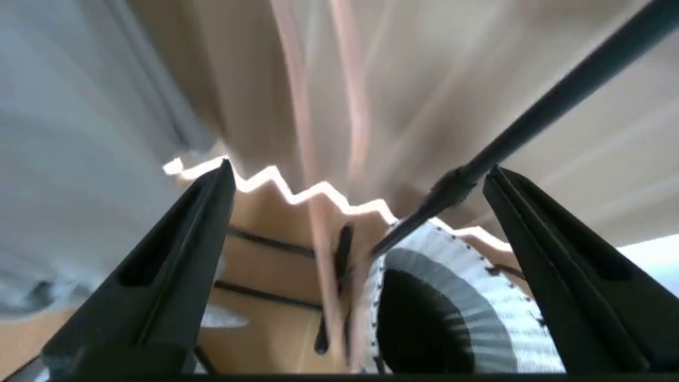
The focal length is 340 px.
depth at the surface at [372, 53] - 52.6 centimetres
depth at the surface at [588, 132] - 61.6 centimetres
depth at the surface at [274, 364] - 92.5 centimetres
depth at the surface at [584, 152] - 67.1 centimetres
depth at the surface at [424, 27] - 46.4 centimetres
